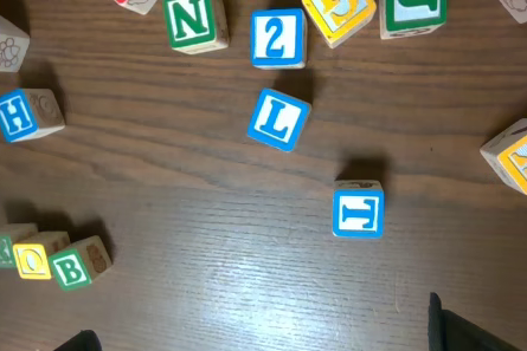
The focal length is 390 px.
Any idea how far the blue block at (x=282, y=111) is from the cube at (x=358, y=194) (millimetres)? Leave out the unit. -> 67
How far away does the blue block at (x=282, y=111) sit from the point where this was shot (millimetres)? Leave out the unit. -> 228
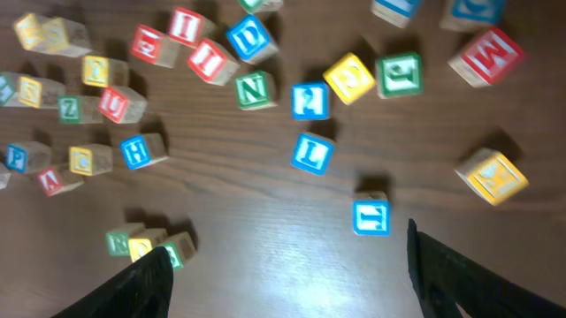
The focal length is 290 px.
Any idea how far the cube at (x=492, y=54) is from the yellow block at (x=348, y=78) (millimetres)? Leave out the unit. -> 103
How far away does the cube at (x=492, y=54) sit from the point where this was shot (millimetres)? Leave out the unit. -> 208
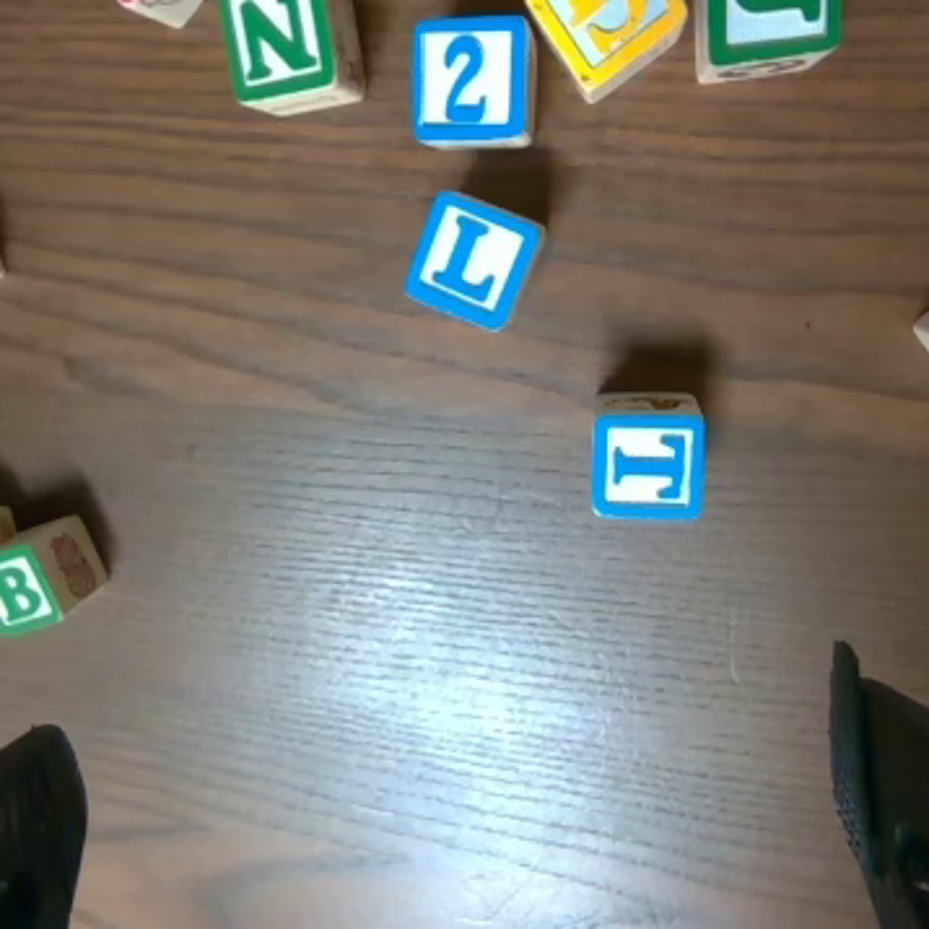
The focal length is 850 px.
Any idea how far the yellow block at (x=611, y=55) is from the blue block at (x=478, y=247) (millimetres)? Leave out the unit. -> 57
How far away does the blue block at (x=478, y=247) sit from the point where this was shot (millimetres)? Leave out the unit. -> 228
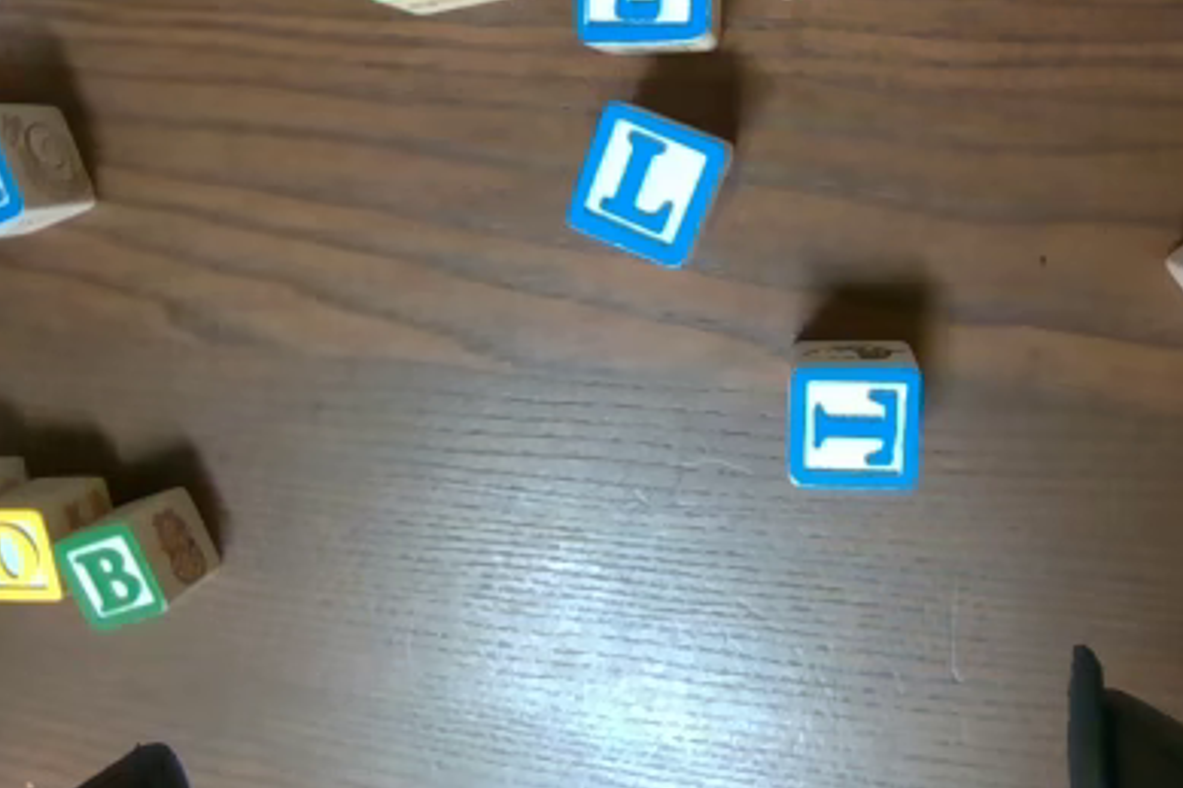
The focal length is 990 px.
How far away does the blue block at (x=652, y=171) sit from the point where this was shot (millimetres)? Leave out the unit. -> 227
